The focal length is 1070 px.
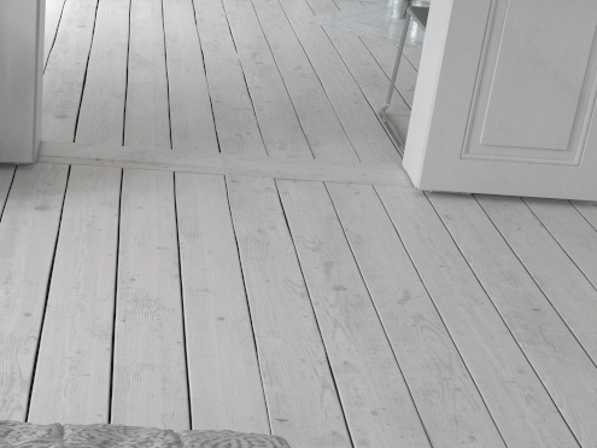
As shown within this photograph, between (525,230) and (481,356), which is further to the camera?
(525,230)

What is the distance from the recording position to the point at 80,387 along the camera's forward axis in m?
2.37

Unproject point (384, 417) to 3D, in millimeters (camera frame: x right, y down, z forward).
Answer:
(189, 430, 2422)

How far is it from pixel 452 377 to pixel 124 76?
2433mm

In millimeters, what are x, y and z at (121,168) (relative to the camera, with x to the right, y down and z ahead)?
(-600, -188, 3580)

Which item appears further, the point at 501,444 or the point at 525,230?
the point at 525,230

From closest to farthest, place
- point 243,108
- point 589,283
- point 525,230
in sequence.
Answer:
1. point 589,283
2. point 525,230
3. point 243,108

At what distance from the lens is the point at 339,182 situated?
146 inches

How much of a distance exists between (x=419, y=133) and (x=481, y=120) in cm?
24

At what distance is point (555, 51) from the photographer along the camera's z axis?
354cm

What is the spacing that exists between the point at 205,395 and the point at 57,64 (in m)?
2.57

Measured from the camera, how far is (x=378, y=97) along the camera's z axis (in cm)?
471

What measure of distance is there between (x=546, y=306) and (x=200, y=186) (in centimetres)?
117

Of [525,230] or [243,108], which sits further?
[243,108]

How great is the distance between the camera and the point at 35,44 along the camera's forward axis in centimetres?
330

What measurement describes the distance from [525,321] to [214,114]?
5.71 ft

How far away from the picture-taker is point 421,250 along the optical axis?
3.28m

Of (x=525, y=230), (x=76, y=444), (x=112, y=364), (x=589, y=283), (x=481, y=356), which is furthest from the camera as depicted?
(x=525, y=230)

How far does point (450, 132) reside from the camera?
361 cm

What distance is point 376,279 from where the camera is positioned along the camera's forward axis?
306cm

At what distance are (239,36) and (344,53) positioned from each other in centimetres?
54

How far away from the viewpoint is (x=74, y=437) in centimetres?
124

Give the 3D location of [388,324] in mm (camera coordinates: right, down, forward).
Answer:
(234, 261, 2828)
